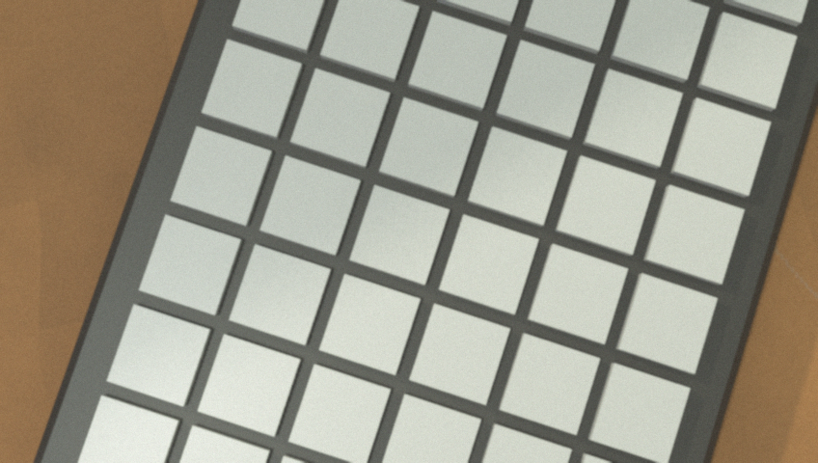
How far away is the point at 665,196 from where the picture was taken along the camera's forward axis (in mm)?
255

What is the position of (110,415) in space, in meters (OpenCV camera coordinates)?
(-0.059, 0.036, 0.247)

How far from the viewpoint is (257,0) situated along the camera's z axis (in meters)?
0.26

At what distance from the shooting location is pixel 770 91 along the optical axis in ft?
0.84

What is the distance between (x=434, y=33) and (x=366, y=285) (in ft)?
0.18

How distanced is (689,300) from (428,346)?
0.05 meters

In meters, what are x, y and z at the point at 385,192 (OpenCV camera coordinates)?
(-0.005, -0.008, 0.253)

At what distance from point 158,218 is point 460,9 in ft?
0.25

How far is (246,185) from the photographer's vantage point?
0.25 m

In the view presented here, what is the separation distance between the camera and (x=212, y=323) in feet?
0.83

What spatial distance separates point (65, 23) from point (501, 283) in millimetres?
111

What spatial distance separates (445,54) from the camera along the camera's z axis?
25.6cm

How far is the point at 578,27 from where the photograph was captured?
0.844ft

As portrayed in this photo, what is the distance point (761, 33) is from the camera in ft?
0.85

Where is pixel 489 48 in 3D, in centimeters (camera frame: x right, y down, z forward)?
(1.7, -3.8, 25.6)

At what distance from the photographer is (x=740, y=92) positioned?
257 mm

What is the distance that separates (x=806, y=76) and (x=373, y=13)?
0.09 metres

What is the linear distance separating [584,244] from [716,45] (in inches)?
1.94
